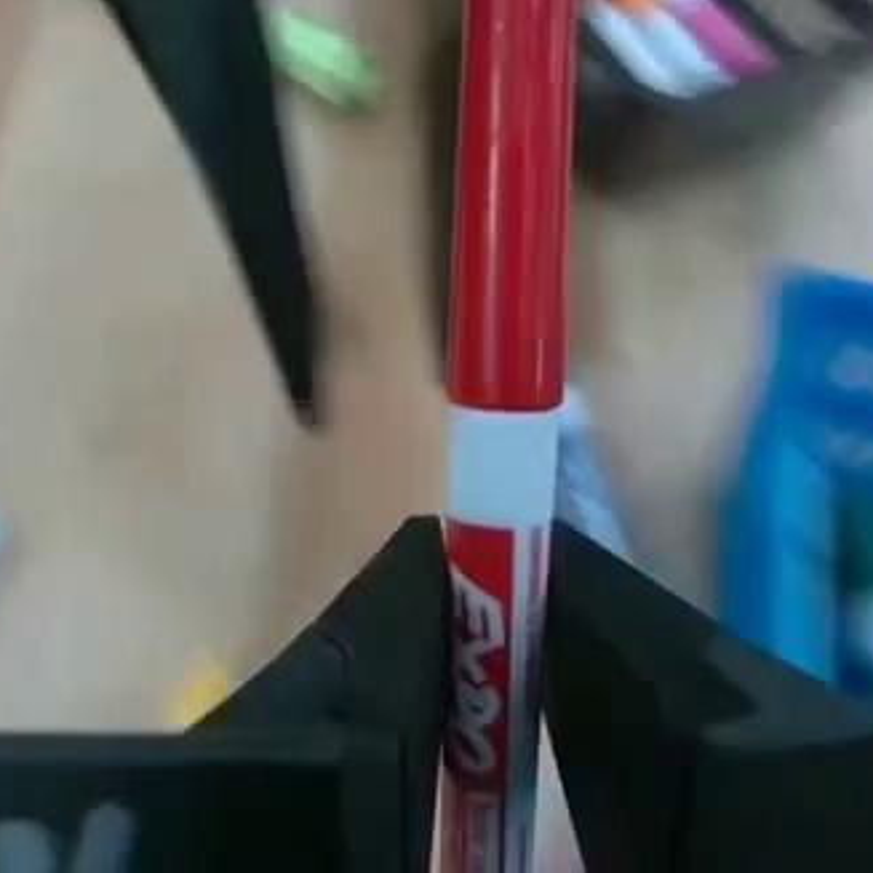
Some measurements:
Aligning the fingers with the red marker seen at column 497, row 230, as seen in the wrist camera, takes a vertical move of 4.2 cm up.
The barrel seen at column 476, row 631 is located 2.3 cm from the end effector's fingertips.
